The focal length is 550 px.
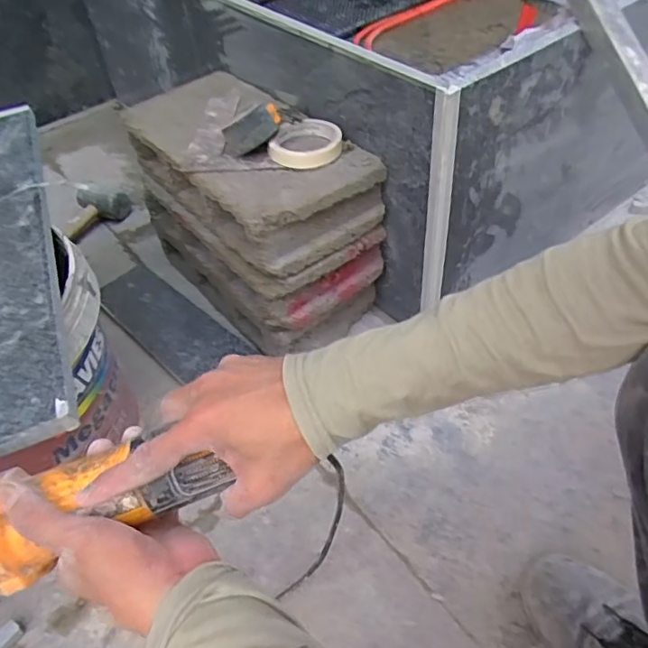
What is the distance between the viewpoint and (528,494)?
706mm

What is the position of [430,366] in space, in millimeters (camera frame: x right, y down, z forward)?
(64, 26, 335)

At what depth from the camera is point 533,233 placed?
89.3 cm

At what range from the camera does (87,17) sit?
4.564 ft

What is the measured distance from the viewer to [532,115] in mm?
691

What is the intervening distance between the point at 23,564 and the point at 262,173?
51.0cm

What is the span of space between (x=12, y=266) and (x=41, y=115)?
1123mm

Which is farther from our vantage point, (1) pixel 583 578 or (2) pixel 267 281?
(2) pixel 267 281

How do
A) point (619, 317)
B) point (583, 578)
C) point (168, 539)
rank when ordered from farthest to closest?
point (583, 578) → point (168, 539) → point (619, 317)

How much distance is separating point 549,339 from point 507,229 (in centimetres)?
53.0

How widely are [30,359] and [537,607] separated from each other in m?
0.547

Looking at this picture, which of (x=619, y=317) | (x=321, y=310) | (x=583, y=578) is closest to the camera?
(x=619, y=317)

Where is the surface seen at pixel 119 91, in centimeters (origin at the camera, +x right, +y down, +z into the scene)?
(-54.8, -62.2, 148.2)

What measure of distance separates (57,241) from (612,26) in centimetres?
66.5

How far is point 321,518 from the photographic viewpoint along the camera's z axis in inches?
27.58

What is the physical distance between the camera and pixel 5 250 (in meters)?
0.557

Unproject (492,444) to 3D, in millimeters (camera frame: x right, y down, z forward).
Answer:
(228, 163, 749)

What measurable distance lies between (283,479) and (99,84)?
58.86 inches

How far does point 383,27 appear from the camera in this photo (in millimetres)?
2325

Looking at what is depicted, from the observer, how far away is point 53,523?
0.341 meters

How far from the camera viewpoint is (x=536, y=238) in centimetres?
90.6

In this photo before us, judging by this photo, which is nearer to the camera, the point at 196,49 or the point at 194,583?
the point at 194,583

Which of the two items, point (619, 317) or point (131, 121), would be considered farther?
point (131, 121)
